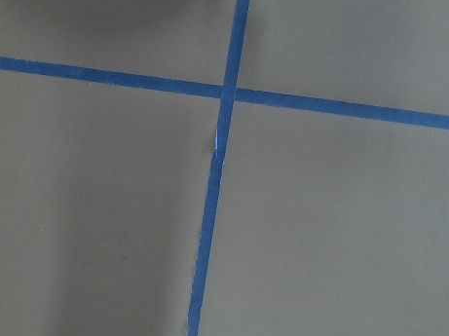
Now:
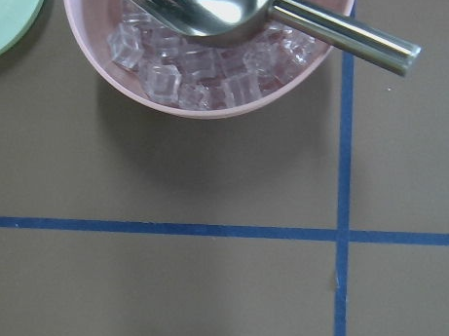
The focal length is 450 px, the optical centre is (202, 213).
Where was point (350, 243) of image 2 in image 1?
[235, 103]
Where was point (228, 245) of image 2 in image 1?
[104, 93]
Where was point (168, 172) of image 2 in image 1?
[47, 5]
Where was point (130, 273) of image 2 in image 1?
out of view
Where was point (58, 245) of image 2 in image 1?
out of view
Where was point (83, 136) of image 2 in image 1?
out of view
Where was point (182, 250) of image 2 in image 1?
[55, 94]
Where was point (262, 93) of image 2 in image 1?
out of view
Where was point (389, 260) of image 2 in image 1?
[274, 124]
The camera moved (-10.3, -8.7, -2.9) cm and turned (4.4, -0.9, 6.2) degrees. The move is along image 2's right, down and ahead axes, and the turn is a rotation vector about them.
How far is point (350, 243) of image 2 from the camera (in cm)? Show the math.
Same point in image 1: (235, 103)
Lens distortion: small
Without the rotation = (235, 103) rotated by (-4.4, 0.9, -6.2) degrees = (231, 136)
Parallax in x = 231 - 350 = -119 px
Pixels from centre = 231 - 202 = 29 px
Depth = (focal length * move right - pixels from centre * move ahead) / parallax = (450 * (-10.3) - 29 * (-2.9)) / (-119) = (-4635 - (-84.1)) / (-119) = -4550.9 / (-119) = 38.2 cm
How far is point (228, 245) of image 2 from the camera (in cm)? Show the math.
Same point in image 1: (104, 93)
Lens distortion: small
Without the rotation = (104, 93) rotated by (-4.4, 0.9, -6.2) degrees = (103, 140)
Parallax in x = 103 - 228 = -125 px
Pixels from centre = 103 - 202 = -99 px
Depth = (focal length * move right - pixels from centre * move ahead) / parallax = (450 * (-10.3) - (-99) * (-2.9)) / (-125) = (-4635 - 287.1) / (-125) = -4922.1 / (-125) = 39.4 cm
